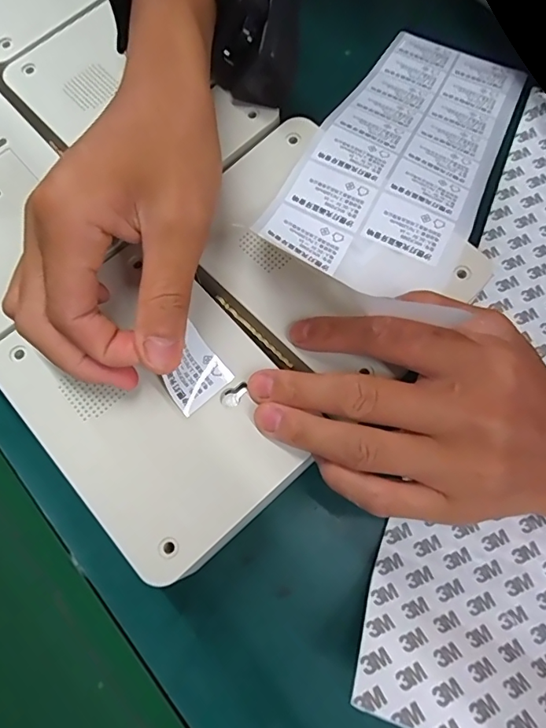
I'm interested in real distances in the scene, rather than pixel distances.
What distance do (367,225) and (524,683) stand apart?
0.223 m

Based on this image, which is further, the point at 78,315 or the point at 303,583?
the point at 303,583

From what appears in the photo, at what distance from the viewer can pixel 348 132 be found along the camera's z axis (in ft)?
0.859

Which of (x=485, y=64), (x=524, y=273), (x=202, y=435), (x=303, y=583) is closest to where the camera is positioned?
(x=202, y=435)

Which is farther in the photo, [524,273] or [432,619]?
[524,273]

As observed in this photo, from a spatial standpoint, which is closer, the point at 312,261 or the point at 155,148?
the point at 155,148

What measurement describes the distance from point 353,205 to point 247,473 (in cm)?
14.5

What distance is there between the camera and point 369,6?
14.85 inches

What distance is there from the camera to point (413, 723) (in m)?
0.188

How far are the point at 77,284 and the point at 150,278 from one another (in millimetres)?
27

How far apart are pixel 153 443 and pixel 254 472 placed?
0.048m

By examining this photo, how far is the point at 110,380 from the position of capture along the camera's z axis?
0.207m

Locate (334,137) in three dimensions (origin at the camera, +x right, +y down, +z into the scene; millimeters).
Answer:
(34, -123, 257)

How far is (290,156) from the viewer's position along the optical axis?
25.6 centimetres

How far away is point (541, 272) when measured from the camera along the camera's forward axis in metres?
0.285

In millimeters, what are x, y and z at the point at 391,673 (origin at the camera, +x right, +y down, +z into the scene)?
(50, 131, 201)

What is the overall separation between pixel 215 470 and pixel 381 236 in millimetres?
141

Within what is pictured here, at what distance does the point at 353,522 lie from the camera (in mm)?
249

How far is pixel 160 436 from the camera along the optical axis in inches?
8.53

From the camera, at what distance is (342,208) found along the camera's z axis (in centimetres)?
24.3

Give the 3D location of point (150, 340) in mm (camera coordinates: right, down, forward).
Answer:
(-50, -9, 193)

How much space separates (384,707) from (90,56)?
36.4 cm

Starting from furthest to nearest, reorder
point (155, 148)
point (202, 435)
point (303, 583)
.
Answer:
1. point (303, 583)
2. point (202, 435)
3. point (155, 148)
